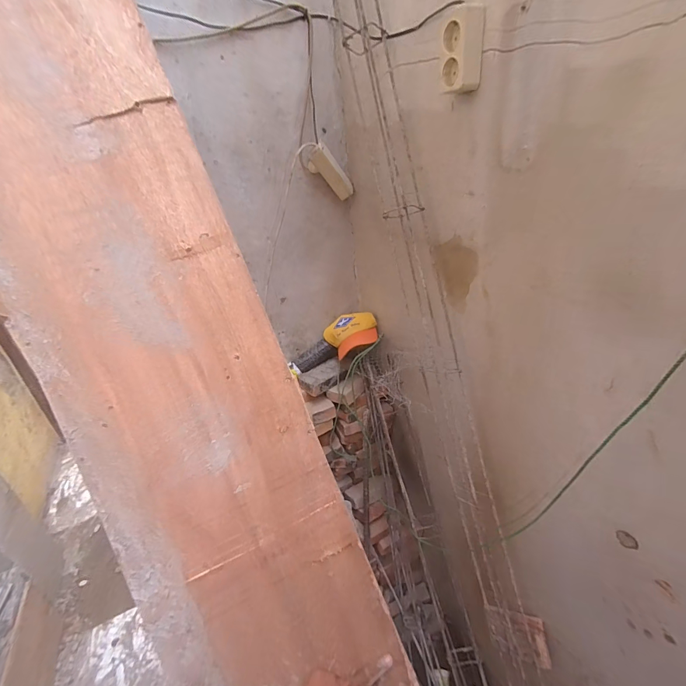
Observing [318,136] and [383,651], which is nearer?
[383,651]

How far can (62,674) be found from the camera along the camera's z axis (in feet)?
4.470

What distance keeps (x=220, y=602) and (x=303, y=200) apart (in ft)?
3.119

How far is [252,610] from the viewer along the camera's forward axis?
519 mm

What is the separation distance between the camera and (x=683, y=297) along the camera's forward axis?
1.380ft

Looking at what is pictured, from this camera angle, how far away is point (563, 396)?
617mm

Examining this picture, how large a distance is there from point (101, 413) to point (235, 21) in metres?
0.929

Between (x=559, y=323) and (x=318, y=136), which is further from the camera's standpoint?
(x=318, y=136)

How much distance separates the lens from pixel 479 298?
71.9 centimetres

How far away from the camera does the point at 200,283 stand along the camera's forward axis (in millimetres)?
518

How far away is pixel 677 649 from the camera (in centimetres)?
57.4

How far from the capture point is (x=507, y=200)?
0.604 metres

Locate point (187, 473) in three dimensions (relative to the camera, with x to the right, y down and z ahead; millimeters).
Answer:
(-225, 188, 499)

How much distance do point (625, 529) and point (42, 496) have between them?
9.269ft

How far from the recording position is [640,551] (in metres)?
0.574

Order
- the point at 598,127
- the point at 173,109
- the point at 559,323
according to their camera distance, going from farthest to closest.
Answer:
the point at 559,323
the point at 173,109
the point at 598,127

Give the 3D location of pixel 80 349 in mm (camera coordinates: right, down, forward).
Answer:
(-362, 8, 476)

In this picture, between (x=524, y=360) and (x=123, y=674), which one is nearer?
(x=524, y=360)

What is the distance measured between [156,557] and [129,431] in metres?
0.181

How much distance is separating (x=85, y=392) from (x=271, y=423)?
0.842 feet

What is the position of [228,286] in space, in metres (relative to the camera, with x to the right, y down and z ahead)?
(-0.174, -0.087, 0.527)

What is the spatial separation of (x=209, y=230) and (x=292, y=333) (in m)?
0.663

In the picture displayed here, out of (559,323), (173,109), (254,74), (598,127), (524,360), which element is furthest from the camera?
(254,74)
